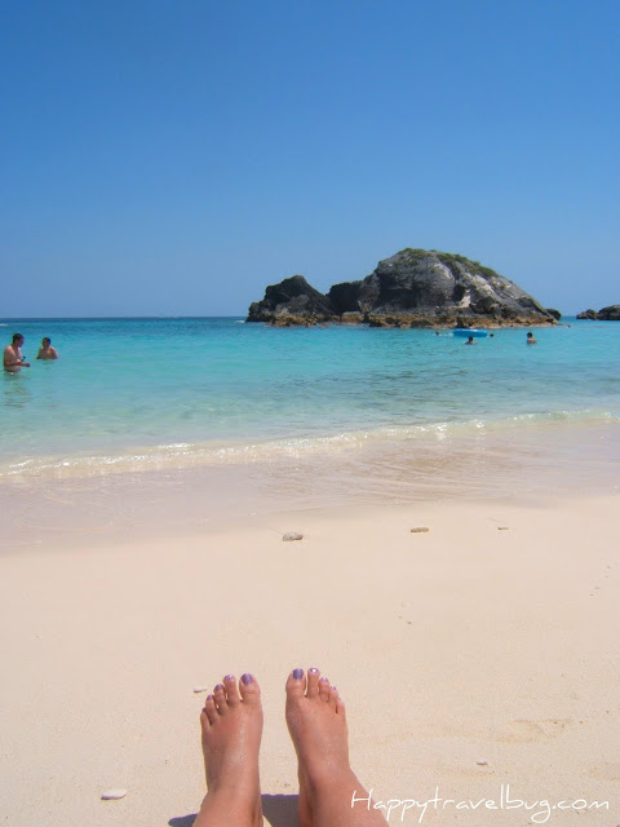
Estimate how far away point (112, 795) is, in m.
1.937
